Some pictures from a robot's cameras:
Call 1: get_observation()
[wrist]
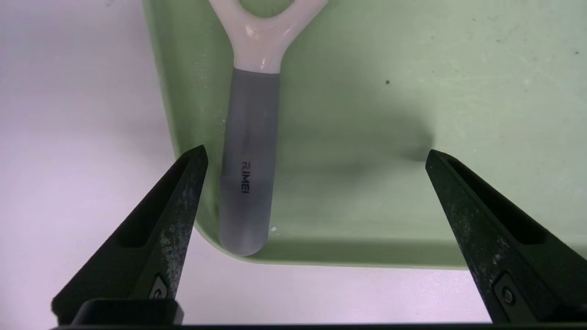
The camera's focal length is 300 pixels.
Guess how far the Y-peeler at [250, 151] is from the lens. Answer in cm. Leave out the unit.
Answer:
11.3
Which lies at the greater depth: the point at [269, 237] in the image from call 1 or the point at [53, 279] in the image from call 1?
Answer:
point at [53, 279] in the image from call 1
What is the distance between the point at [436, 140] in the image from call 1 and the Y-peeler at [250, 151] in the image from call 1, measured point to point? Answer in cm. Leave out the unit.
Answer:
8.0
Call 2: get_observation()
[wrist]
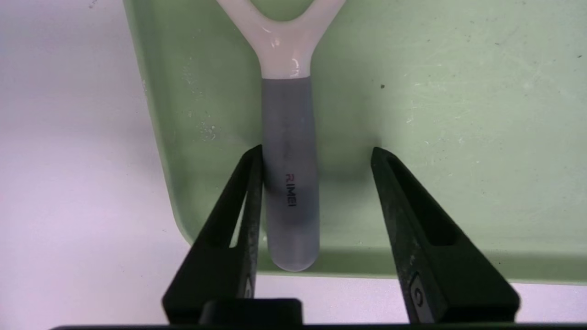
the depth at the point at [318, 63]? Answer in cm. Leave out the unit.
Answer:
11.1
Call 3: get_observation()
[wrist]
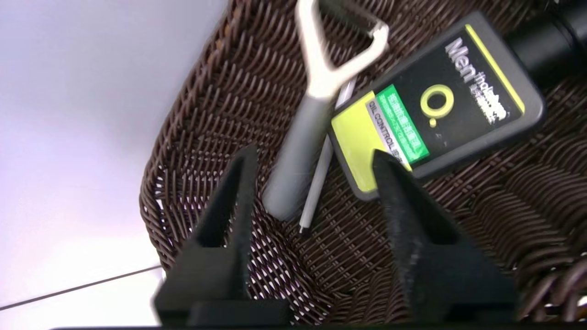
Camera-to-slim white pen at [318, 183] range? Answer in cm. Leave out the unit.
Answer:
23.2
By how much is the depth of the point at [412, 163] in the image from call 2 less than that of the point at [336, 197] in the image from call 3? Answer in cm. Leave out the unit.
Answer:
10.7
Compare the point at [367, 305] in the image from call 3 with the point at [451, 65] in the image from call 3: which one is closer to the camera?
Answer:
point at [451, 65] in the image from call 3
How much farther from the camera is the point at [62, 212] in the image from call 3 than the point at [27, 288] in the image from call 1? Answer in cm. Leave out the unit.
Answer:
5.2
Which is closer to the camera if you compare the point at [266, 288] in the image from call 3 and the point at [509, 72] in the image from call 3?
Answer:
point at [509, 72] in the image from call 3
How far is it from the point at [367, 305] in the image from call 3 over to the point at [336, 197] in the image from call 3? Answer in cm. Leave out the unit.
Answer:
7.9
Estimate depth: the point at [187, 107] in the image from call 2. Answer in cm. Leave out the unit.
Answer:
12.2
